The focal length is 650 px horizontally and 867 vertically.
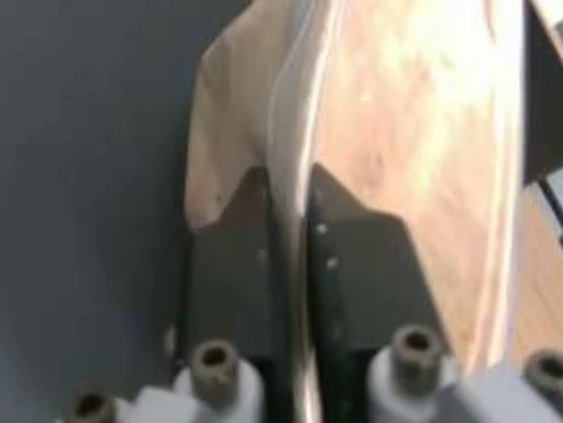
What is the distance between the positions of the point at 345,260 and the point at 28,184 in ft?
0.289

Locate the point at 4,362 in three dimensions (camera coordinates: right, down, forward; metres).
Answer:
(-0.062, 0.025, 0.141)

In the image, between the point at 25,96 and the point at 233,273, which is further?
the point at 25,96

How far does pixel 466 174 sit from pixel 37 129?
137mm

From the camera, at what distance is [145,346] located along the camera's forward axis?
0.176 metres

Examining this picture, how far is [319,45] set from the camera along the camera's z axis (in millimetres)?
138

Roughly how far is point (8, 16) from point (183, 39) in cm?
7.5

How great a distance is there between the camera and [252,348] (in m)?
0.101

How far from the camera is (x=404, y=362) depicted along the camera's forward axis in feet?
0.313

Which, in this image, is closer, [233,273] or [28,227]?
[233,273]

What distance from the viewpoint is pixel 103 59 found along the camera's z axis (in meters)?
0.198

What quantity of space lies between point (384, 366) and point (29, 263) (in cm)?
9.4

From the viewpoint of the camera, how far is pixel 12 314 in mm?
146

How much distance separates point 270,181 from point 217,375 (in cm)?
4.9

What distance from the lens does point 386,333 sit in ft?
0.340

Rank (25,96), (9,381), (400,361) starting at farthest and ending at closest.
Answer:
(25,96), (9,381), (400,361)

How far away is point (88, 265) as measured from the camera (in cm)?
16.8

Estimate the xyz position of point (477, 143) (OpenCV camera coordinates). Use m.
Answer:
(0.065, -0.017, 0.220)

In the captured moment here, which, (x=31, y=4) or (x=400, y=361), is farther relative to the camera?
(x=31, y=4)

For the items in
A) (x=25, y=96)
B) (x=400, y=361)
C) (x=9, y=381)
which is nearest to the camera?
(x=400, y=361)

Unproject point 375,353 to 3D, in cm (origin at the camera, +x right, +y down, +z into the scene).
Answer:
(1.4, 1.6, 10.2)

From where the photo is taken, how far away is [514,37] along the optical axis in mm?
216
